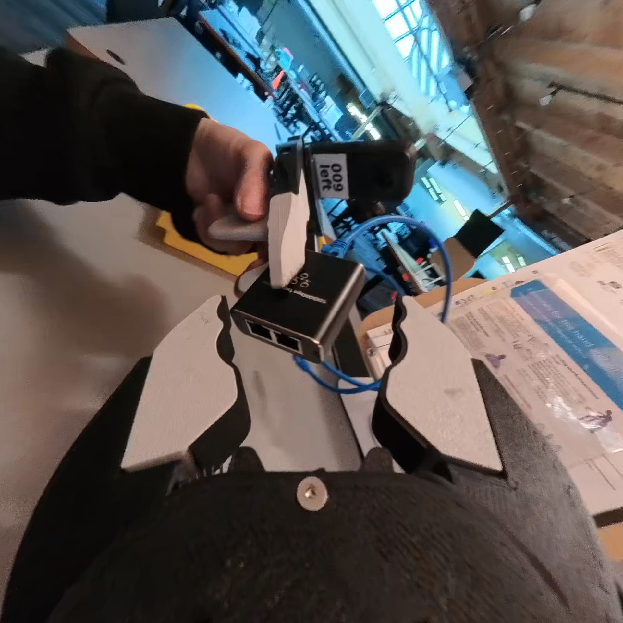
depth of the surface at (167, 85)
about 0.67 metres
How far into the scene is the surface at (111, 51), counting from the camera?
about 0.55 metres
Judge whether the surface at (479, 228) lies more than 2.9 metres away from the camera. Yes or no?
no
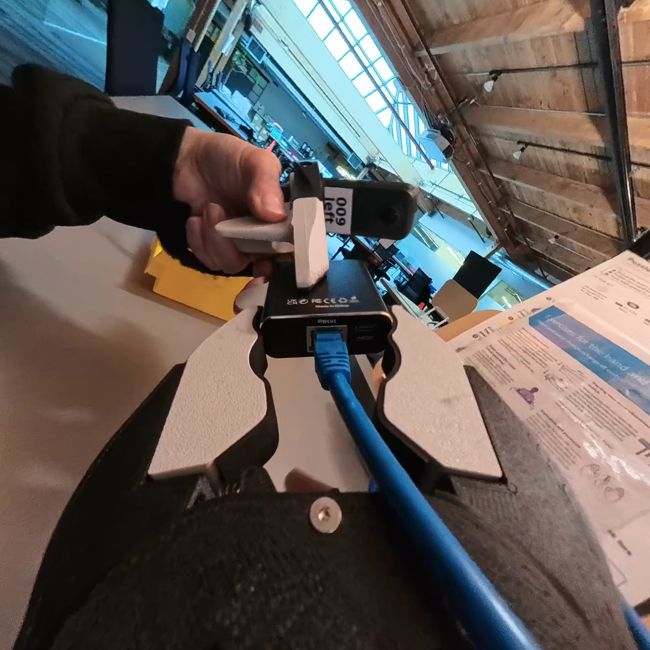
depth of the surface at (163, 166)
about 0.20 metres
How far into the scene is the surface at (462, 79), counting from the camera?
about 4.30 metres
Judge whether the surface at (104, 443) lies more than 0.085 metres away from the camera. Yes or no?
yes
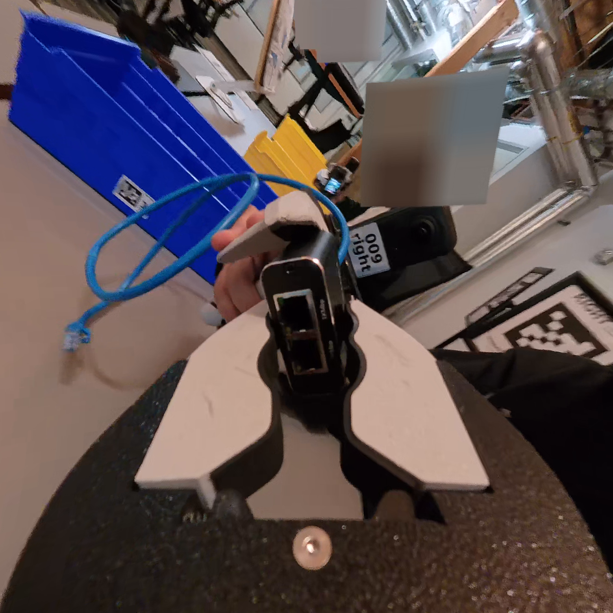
depth of the surface at (411, 330)
about 3.98 metres
How far into the scene is the surface at (573, 168), counting from the camera?
about 3.26 metres
Judge whether the surface at (508, 30) lies more than 5 metres away from the camera. Yes or no?
no
